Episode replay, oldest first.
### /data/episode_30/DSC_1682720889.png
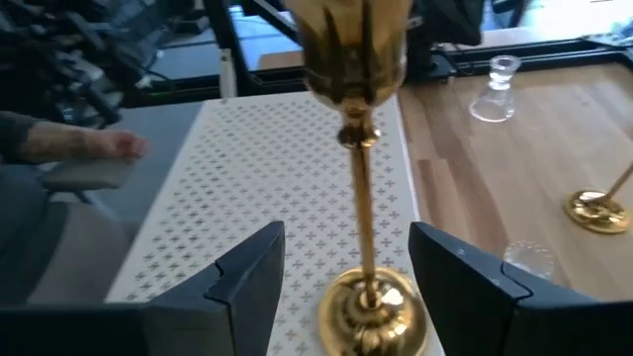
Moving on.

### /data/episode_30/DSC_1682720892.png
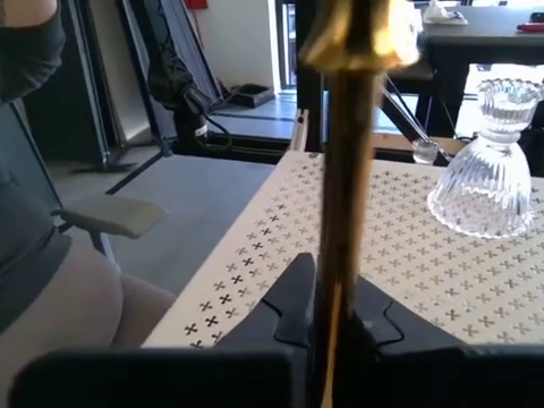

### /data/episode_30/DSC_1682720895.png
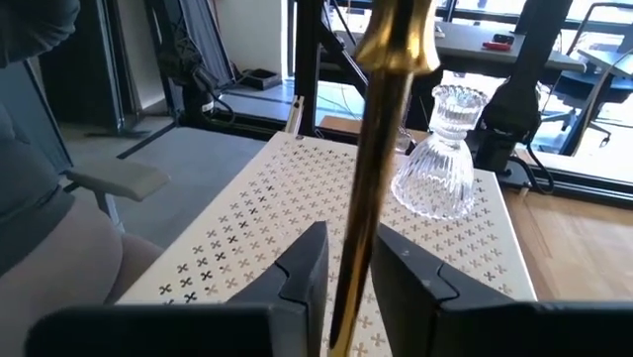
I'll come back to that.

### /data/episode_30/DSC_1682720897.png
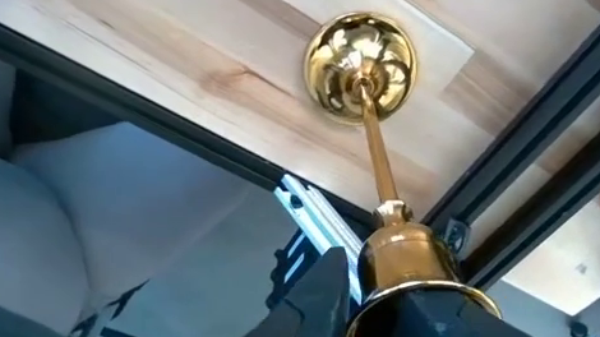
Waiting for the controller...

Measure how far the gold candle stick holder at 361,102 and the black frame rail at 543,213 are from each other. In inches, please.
~5.6 inches.
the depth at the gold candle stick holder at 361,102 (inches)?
~9.3 inches.
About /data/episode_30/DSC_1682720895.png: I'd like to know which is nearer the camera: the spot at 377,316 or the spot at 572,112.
The spot at 377,316.
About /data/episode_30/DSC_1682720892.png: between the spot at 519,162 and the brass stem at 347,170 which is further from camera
The spot at 519,162.
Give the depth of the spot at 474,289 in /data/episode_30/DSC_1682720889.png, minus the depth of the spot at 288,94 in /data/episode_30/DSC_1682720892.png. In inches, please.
-136.3 inches.
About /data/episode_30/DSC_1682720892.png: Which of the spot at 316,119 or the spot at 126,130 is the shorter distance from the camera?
The spot at 316,119.
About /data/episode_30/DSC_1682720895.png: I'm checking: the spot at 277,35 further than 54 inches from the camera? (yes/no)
Yes.
